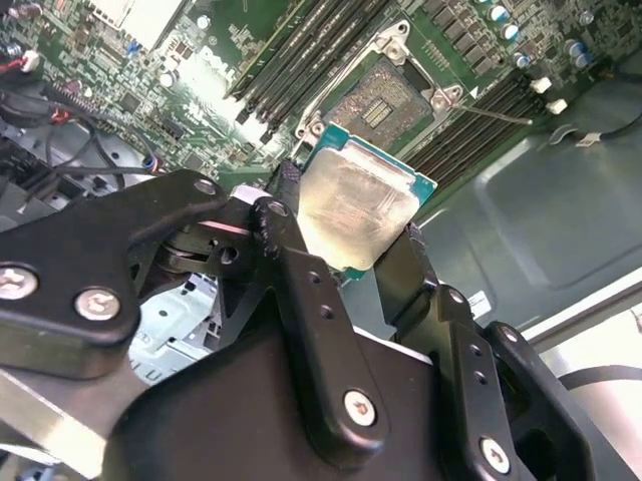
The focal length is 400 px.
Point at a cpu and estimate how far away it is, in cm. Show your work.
Location: (356, 205)
Edge pixels: (301, 175), (399, 234)
Size in pixels = sqrt((399 - 301)^2 + (234 - 175)^2) = 114 px
Actual size: about 4.2 cm
Depth = focal length * actual size / size in pixels = 400 * 4.2 / 114 = 14.7 cm
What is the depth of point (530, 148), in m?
0.284
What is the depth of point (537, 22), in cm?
24.3
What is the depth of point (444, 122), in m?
0.280
